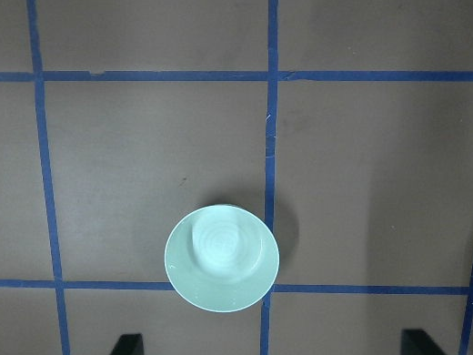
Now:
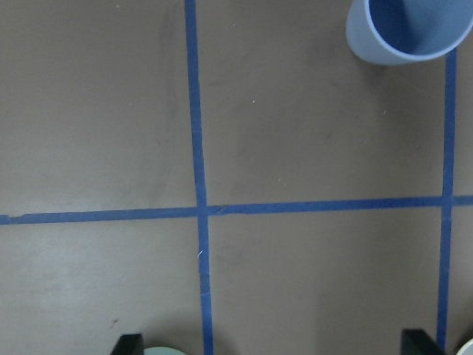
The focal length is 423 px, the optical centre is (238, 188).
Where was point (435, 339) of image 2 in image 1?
out of view
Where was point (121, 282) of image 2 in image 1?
[192, 142]
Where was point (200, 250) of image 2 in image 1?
[268, 114]
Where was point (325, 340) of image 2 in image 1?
[377, 207]
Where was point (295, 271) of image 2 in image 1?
[355, 139]
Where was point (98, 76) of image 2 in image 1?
out of view
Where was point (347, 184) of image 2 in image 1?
[412, 55]
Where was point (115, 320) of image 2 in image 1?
[184, 178]
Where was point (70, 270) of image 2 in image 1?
[145, 128]
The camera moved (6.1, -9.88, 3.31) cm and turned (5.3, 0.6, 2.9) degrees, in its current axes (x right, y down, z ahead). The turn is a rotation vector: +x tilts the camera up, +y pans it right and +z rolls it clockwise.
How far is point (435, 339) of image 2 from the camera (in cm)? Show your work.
In image 1: out of view, so can't triangulate
Depth by eye ≈ 43.1 cm
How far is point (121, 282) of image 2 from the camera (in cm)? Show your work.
In image 1: (192, 142)
Lens distortion: small
Corrected for the turn = (192, 142) rotated by (-5.3, -0.6, -2.9) degrees = (187, 184)
Parallax in y = 184 − 282 = -98 px
Pixels from centre = 184 − 188 = -4 px
Depth = (focal length × move down − pixels from centre × move ahead) ÷ parallax = (423 × (-9.88) − (-4) × 3.31) ÷ (-98) = (-4179.24 − (-13.24)) ÷ (-98) = -4166 ÷ (-98) = 42.5 cm
